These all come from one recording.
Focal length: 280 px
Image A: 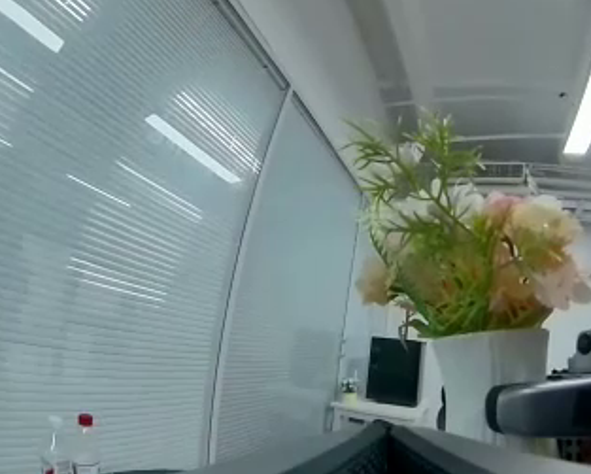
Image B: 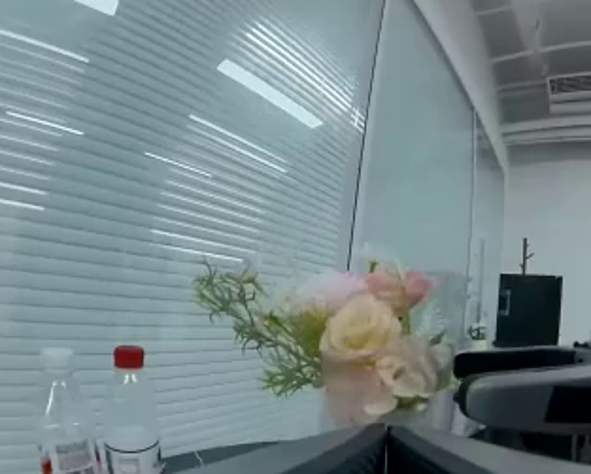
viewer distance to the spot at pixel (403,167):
1.02 m
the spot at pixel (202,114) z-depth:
0.57 m
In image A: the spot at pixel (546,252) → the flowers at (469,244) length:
0.04 m
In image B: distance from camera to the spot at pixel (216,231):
0.58 m
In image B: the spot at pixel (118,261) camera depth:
0.47 m
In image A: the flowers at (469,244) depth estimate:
0.12 m
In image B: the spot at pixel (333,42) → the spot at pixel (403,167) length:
0.49 m
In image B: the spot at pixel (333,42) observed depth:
0.81 m
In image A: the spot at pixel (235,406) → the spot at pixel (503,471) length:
1.28 m
